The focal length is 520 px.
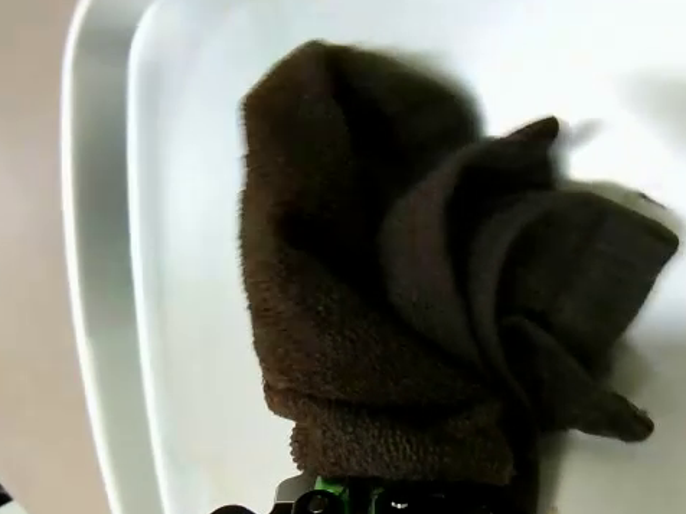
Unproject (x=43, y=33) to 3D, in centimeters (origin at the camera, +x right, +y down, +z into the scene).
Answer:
(-17.3, -13.3, 25.5)

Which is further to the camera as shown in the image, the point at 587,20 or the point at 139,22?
the point at 139,22

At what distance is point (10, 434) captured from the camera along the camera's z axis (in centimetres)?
43.4

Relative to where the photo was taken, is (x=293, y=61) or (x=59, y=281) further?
(x=59, y=281)

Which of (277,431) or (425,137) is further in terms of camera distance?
(277,431)

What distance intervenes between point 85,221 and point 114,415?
0.095 m

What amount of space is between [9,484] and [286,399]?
1.979 feet

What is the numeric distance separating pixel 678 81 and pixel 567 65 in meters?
0.028

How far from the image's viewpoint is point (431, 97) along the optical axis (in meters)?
0.129

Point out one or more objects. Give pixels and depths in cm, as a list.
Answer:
- cloth (411, 264): 10.7 cm

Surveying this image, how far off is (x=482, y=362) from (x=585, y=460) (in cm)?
5.6

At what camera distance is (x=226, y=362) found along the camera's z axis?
0.662 ft

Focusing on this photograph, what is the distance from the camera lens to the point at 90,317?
0.216 m

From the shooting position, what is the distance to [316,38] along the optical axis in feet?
0.502

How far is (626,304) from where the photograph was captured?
0.107 m

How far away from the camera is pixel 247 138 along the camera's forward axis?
124mm

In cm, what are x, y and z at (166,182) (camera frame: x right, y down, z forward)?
(-7.1, -3.1, 20.4)

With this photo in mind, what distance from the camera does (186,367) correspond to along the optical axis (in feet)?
0.716
